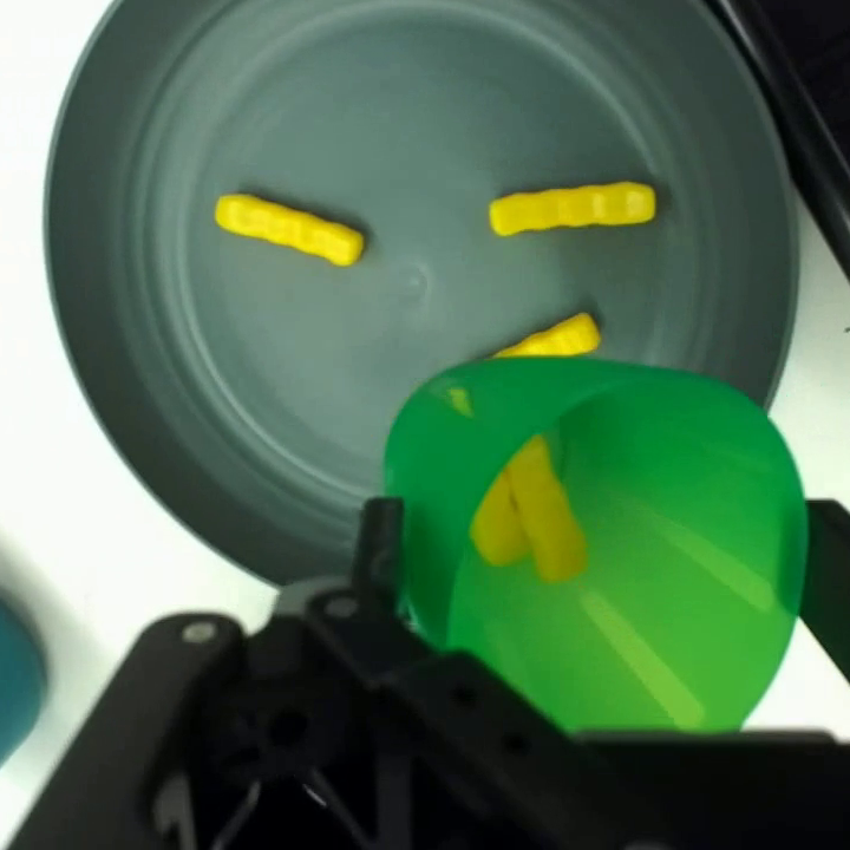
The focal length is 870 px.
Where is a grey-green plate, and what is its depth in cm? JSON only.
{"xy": [377, 110], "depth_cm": 29.8}
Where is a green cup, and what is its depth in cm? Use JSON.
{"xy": [640, 645], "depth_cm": 17.9}
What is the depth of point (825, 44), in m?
0.27
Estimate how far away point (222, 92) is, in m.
0.30
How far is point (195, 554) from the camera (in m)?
0.38
